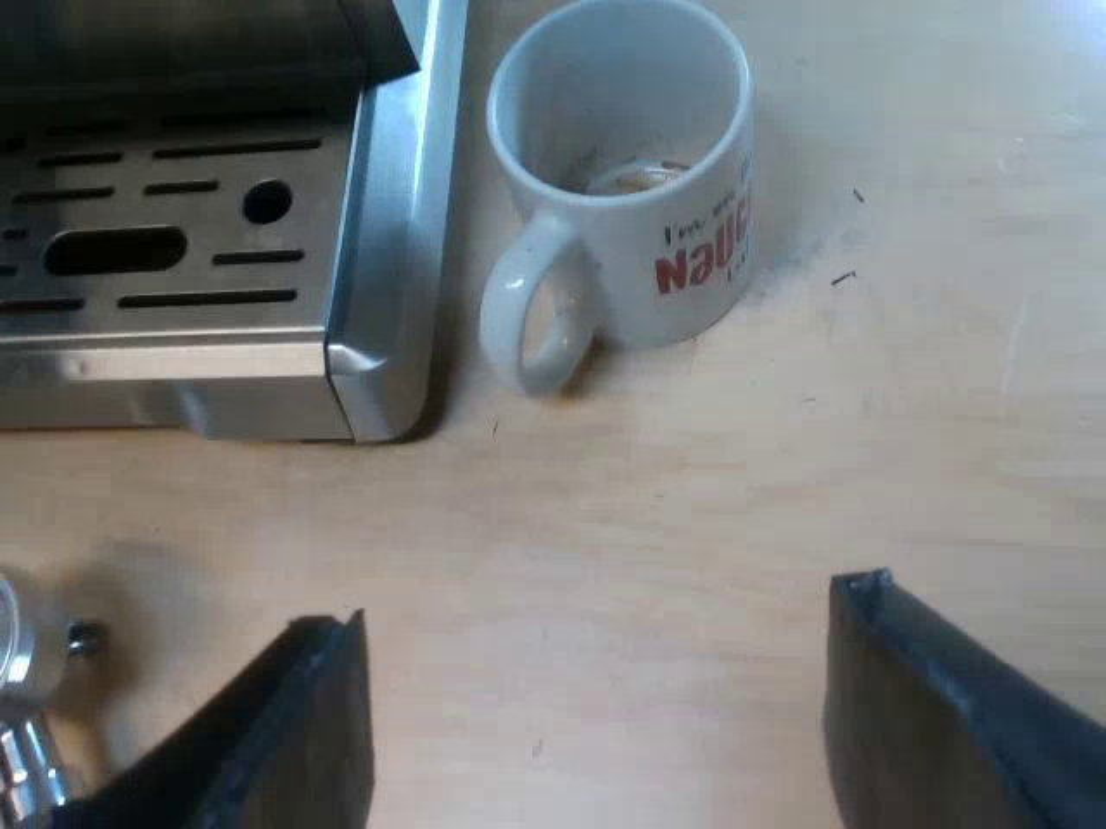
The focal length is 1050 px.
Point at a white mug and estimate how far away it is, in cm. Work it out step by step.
Position in the image: (619, 102)
Edges: (514, 196), (749, 196)
Apparent size = 749 - 514 = 235 px
Real size ≈ 7.9 cm
Distance from the camera = focal length × real size / apparent size = 1050 × 7.9 / 235 = 35.3 cm
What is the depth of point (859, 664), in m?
0.11
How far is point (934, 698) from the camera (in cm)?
9.0
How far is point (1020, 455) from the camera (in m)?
0.36
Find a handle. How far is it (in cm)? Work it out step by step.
Position in the image: (546, 237)
Edges: (504, 380), (576, 236)
Apparent size = √((576 - 504)² + (380 - 236)²) = 161 px
Real size ≈ 5.4 cm
Distance from the camera = focal length × real size / apparent size = 1050 × 5.4 / 161 = 35.2 cm
